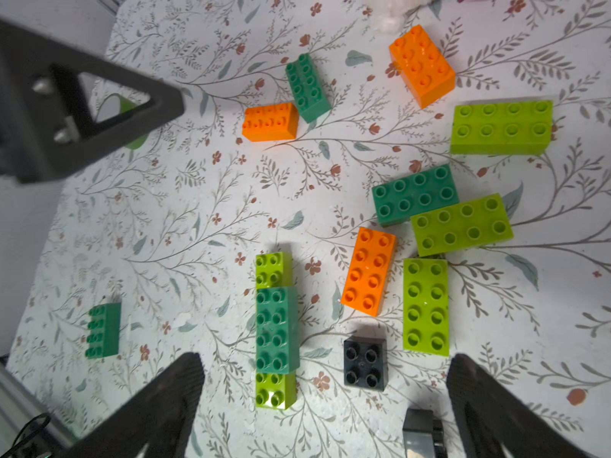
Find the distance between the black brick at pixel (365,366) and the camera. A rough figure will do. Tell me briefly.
From the viewpoint of this photo, the black brick at pixel (365,366) is 0.20 m away.

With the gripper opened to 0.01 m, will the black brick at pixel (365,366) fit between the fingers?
no

